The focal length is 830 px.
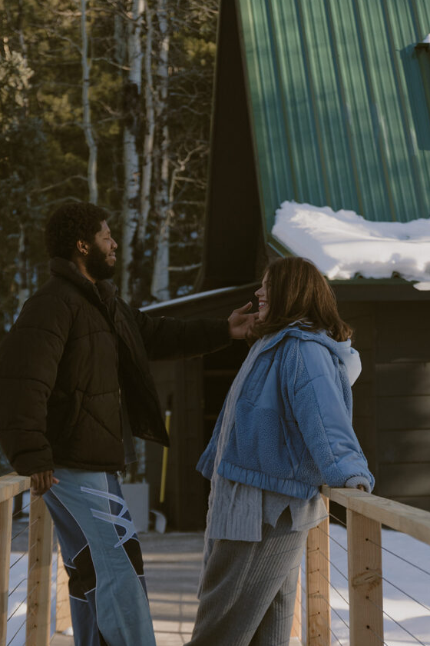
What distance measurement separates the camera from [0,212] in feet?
49.9

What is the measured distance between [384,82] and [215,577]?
5.65 m

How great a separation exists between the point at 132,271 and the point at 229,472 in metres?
10.3

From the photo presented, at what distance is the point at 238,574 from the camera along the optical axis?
2.92 metres

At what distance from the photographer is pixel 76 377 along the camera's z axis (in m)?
2.91

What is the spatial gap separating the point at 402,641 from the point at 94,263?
250 centimetres

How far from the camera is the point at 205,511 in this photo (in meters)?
9.30

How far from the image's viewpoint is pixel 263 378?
9.61ft

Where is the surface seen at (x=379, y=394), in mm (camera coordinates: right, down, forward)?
(1320, 570, 6664)

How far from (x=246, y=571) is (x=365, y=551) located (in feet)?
1.68

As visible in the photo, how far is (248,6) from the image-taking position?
7608 mm

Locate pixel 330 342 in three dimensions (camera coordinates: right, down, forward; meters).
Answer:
(0.40, 0.07, 2.90)

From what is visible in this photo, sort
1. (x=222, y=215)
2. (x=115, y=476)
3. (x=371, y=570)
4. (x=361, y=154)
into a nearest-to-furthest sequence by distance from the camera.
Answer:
(x=371, y=570)
(x=115, y=476)
(x=361, y=154)
(x=222, y=215)

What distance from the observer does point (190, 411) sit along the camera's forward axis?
9251 mm

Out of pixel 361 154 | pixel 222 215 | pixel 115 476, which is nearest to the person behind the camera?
pixel 115 476

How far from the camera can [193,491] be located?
9070 millimetres

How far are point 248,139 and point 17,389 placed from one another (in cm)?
671

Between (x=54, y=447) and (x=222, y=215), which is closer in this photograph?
(x=54, y=447)

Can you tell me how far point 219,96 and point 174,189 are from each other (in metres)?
10.3

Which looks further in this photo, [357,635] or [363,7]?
[363,7]

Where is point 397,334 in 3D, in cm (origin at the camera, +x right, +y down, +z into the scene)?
(148, 9, 675)

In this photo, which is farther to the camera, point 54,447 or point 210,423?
point 210,423

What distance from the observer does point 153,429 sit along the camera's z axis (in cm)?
321
